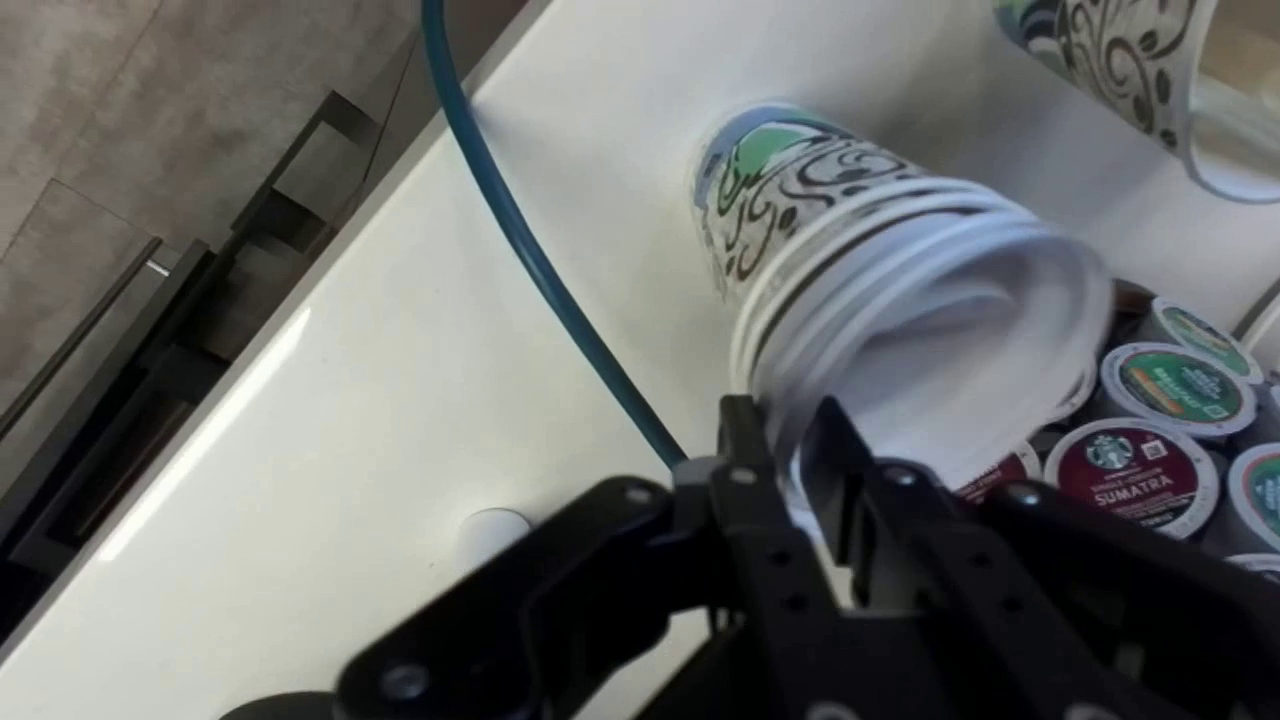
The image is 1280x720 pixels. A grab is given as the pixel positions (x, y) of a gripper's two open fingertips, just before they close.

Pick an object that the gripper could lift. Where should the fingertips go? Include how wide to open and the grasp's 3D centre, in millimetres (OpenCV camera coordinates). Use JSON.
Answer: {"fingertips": [[527, 299], [595, 256]], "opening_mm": 30, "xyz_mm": [-31, -32, 272]}

